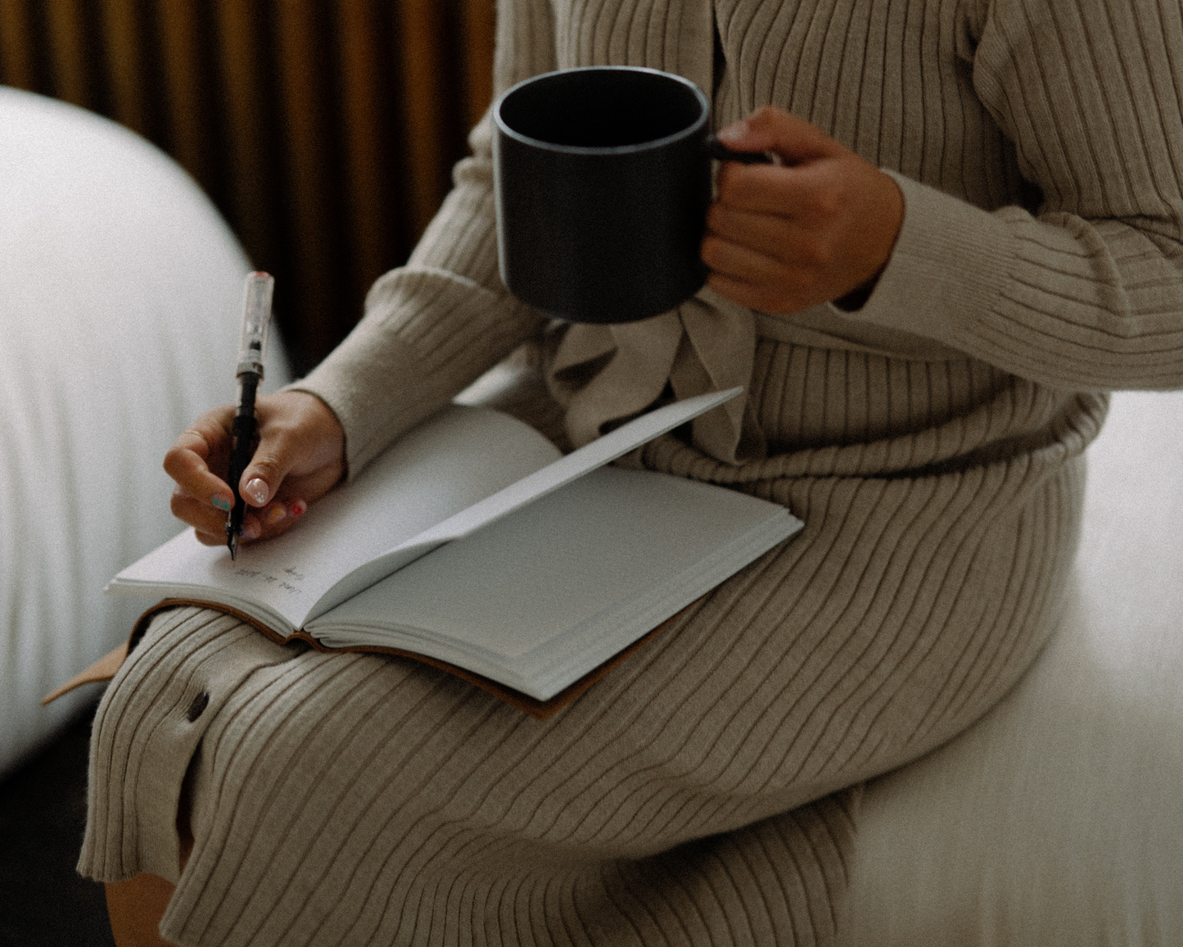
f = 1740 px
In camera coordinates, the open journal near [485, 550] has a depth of 30.3 inches.
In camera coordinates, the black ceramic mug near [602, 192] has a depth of 24.8 inches.
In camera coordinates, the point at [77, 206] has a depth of 41.1 inches.
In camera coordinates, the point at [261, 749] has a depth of 27.7 inches.
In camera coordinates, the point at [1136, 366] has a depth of 29.1 inches.
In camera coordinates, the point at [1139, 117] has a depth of 28.2 inches.
